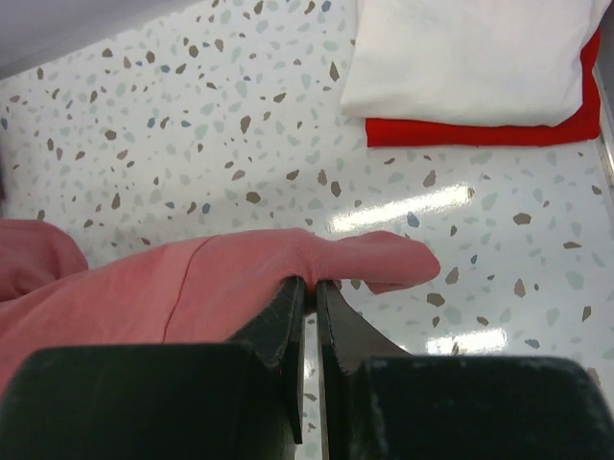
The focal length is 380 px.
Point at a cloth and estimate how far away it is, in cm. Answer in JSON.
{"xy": [474, 62], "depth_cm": 39.6}
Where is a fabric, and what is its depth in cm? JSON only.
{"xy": [385, 133], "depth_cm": 44.5}
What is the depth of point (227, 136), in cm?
52.2
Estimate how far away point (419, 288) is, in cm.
45.8
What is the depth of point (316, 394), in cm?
48.0
